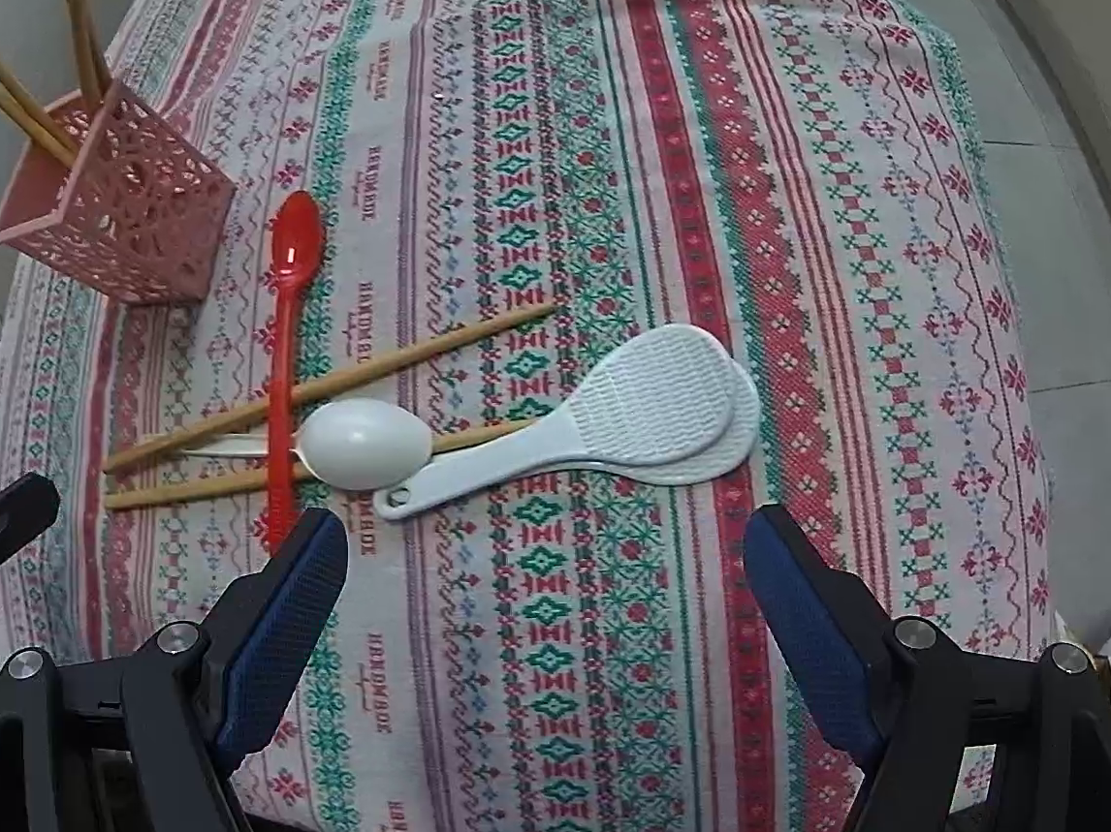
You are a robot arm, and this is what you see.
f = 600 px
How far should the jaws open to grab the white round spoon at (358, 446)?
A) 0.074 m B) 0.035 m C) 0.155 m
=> B)
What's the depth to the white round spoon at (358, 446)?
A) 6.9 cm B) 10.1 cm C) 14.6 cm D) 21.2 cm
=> D)
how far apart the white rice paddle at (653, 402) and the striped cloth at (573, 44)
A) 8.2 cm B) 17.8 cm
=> B)
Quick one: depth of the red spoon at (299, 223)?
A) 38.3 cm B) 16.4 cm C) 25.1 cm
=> C)
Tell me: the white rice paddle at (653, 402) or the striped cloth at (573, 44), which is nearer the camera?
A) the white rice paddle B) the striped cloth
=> A)
